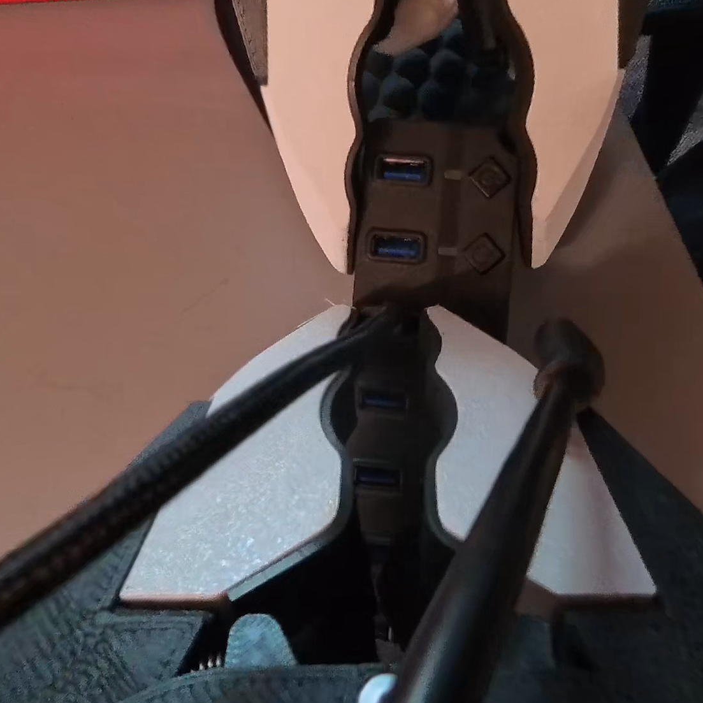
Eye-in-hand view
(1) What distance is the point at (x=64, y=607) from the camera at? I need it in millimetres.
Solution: 65 mm
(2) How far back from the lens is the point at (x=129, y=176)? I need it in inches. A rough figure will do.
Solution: 10 in
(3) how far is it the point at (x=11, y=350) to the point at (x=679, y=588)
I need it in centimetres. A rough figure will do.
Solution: 25 cm
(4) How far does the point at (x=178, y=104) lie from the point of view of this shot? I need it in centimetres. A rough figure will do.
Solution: 25 cm
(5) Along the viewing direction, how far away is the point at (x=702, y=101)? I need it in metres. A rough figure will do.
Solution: 0.98 m
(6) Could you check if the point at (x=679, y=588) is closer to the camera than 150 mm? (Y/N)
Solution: Y
